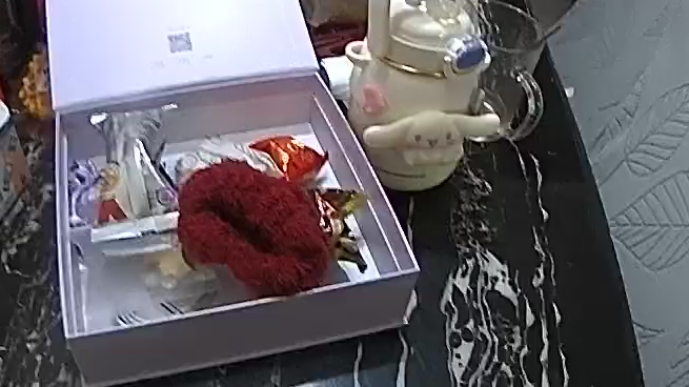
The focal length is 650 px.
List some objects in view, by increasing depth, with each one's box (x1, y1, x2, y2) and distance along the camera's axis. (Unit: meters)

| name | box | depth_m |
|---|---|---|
| dark red scrunchie | [179, 160, 331, 296] | 0.392 |
| clear glass mug | [469, 0, 546, 143] | 0.498 |

